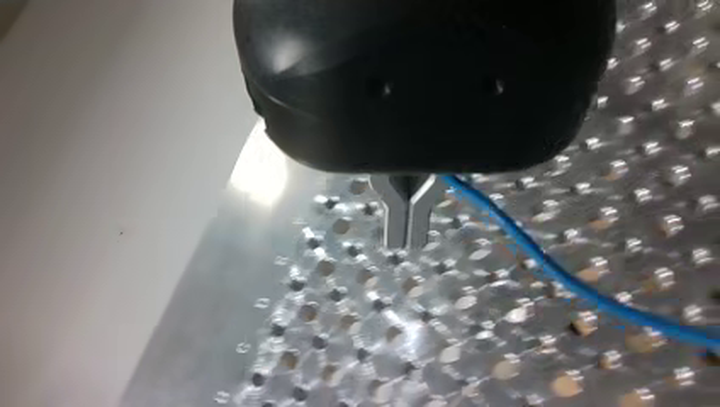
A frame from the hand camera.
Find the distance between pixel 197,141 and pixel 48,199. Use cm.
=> 10.0 cm
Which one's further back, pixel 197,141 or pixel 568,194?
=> pixel 197,141
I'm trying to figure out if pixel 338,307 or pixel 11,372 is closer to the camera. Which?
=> pixel 338,307
